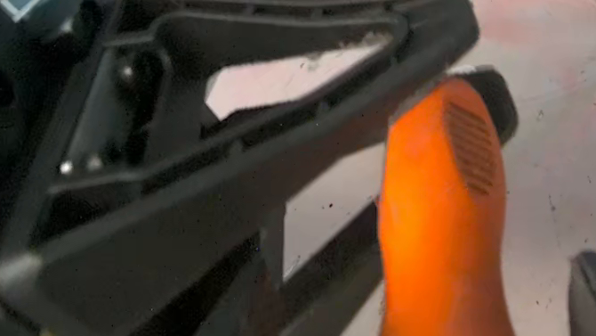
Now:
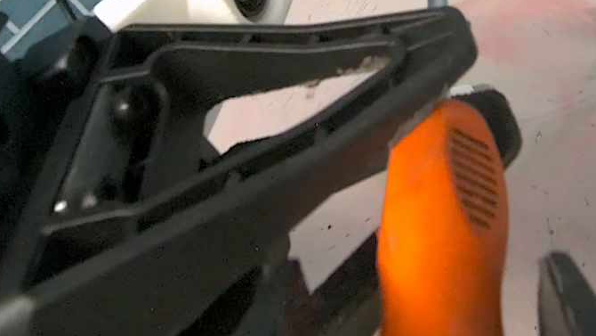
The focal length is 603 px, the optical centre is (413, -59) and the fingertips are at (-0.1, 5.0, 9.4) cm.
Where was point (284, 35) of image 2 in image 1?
[287, 7]
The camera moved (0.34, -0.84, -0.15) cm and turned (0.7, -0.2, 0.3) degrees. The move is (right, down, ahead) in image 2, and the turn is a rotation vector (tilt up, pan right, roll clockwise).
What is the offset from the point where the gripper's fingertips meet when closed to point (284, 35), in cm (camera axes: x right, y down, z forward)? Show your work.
Match in image 1: (287, 7)
Lens distortion: small, but non-square pixels can throw off triangulation
Depth ≈ 13.2 cm
Right of the camera ≈ -2.8 cm
Down from the camera ≈ 1.9 cm
From the fingertips = (right, down, depth) - fingertips = (-2.8, 1.9, 13.2) - (-0.1, 5.0, 9.4) = (-2.7, -3.1, 3.8) cm
Would closing now pinch that exact spot? no
